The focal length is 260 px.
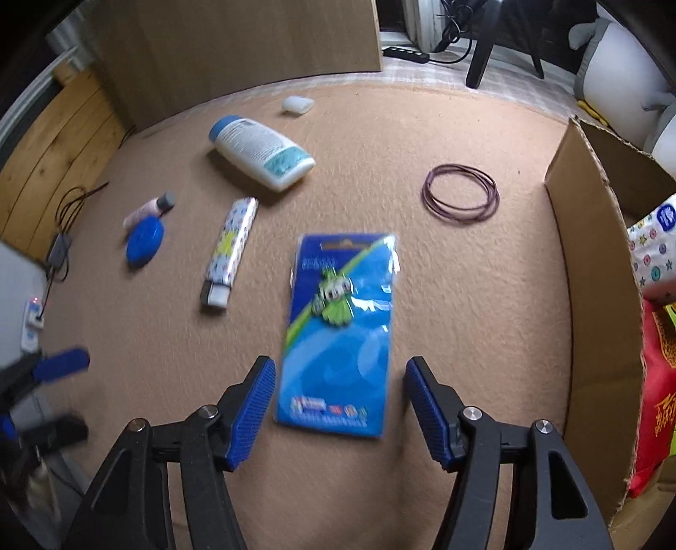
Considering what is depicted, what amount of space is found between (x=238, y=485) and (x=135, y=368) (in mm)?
125

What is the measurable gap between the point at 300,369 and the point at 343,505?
0.263ft

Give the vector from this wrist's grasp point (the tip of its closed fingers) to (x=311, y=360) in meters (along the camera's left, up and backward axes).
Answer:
(0.016, 0.001, -0.003)

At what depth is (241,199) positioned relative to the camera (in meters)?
0.175

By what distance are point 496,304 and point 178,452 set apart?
0.511 ft

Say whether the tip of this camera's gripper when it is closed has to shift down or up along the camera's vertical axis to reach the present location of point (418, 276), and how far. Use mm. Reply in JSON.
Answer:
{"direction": "up", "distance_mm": 45}

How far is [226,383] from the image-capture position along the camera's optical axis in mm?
139

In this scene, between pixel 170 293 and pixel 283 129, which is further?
pixel 283 129

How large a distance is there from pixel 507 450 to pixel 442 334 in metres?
0.072

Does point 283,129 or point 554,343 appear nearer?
point 554,343

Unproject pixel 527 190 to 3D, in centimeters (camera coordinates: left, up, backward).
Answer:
(-13.5, 7.3, -14.1)

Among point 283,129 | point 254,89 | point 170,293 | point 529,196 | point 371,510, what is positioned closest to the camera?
point 371,510

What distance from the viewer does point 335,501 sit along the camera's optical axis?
0.105m

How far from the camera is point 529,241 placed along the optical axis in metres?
0.129

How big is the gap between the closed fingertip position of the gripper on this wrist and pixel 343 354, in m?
0.005

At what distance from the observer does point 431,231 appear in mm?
145

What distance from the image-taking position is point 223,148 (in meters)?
0.191

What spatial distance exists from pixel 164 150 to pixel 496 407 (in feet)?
1.500

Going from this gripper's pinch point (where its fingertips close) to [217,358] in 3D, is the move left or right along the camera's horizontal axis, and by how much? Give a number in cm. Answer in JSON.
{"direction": "left", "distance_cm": 7.7}

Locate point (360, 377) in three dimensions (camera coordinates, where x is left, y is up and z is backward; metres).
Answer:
(-0.010, -0.042, -0.124)

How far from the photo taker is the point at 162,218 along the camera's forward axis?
0.680ft

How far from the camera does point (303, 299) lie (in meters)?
0.144

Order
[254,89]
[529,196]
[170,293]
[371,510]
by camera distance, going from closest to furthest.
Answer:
[371,510] → [529,196] → [170,293] → [254,89]

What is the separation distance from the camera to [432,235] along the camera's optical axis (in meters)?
0.144

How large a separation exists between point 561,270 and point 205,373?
23.5cm

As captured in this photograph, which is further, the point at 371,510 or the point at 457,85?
the point at 457,85

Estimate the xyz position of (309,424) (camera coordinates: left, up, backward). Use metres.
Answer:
(0.016, -0.067, -0.121)
